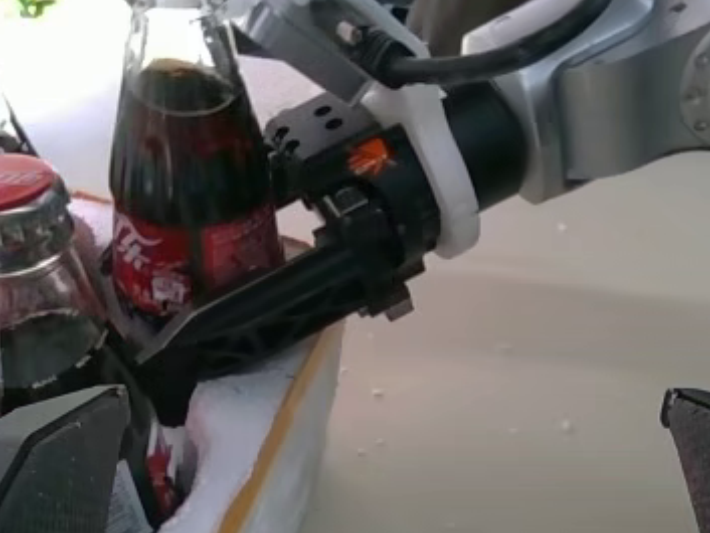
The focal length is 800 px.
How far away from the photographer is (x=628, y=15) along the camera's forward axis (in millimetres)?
239

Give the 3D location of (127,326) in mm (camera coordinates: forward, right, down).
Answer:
(251, -73, 19)

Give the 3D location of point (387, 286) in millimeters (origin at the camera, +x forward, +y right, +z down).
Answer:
(238, 9, 6)

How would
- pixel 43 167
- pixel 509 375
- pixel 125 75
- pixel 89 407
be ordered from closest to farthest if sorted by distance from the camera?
pixel 89 407, pixel 43 167, pixel 125 75, pixel 509 375

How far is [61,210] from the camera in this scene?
0.552 feet

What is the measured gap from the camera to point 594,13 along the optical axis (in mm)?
227

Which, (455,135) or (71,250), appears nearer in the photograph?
(71,250)

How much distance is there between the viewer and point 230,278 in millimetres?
237

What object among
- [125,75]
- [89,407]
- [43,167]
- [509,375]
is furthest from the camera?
[509,375]

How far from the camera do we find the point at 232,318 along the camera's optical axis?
0.23 metres

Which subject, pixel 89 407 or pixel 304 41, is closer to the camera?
pixel 89 407

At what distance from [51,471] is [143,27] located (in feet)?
0.51

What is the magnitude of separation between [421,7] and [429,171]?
672 mm

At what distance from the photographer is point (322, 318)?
0.24m

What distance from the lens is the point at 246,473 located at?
0.672 feet

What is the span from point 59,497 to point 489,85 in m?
0.20

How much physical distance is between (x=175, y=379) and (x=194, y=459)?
27mm

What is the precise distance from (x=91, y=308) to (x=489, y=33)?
0.15 metres

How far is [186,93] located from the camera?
211 millimetres

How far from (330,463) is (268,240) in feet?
0.42

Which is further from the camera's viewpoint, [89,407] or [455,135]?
[455,135]

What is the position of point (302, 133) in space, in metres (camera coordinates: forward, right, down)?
(0.245, -0.016, -0.040)

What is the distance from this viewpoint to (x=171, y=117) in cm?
21.3
